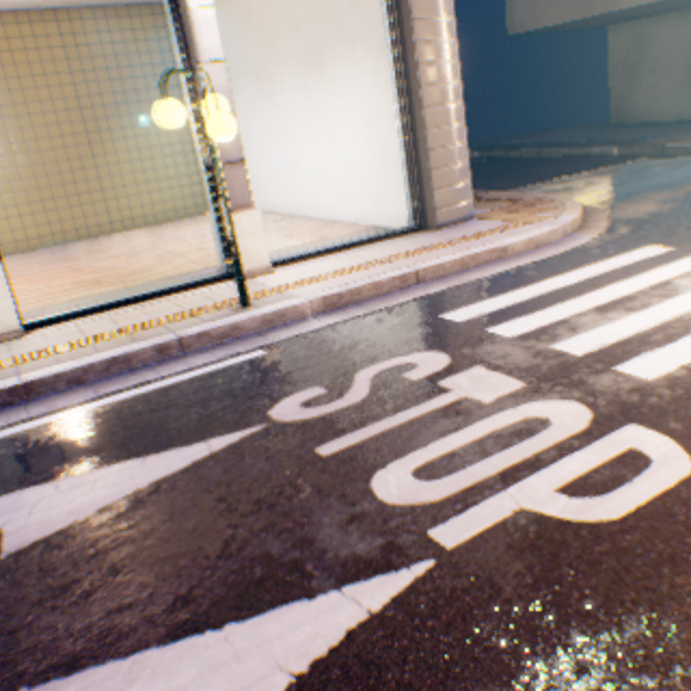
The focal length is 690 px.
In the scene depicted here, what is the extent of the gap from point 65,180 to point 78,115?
1318 millimetres

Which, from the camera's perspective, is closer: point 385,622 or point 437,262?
point 385,622

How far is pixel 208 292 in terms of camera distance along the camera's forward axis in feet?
27.6

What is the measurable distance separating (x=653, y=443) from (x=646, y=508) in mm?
663

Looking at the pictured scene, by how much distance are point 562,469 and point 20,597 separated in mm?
2863

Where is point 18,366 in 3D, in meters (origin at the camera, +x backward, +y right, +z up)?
(-6.71, -3.02, -0.18)

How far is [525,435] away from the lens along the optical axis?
421 centimetres

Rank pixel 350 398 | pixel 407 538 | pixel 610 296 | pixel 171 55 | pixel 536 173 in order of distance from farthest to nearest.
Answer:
1. pixel 536 173
2. pixel 171 55
3. pixel 610 296
4. pixel 350 398
5. pixel 407 538

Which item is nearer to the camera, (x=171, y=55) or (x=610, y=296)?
(x=610, y=296)

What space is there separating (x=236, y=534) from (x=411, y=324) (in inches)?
133

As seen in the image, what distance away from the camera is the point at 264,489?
4149mm

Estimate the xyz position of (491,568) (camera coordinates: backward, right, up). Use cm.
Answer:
(-310, 67, -101)

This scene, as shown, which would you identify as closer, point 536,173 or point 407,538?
point 407,538

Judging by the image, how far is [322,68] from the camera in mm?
11247

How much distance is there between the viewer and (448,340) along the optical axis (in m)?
6.07

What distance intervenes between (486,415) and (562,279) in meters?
3.30

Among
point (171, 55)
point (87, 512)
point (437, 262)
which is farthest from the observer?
point (171, 55)

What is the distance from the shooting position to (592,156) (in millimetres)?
17468

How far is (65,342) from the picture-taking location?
7.26 meters

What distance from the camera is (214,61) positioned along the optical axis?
8.06 meters

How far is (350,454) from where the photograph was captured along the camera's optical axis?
14.3 feet

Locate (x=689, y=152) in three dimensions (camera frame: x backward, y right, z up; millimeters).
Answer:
(-15006, 7824, 4384)

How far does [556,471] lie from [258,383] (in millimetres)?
2834
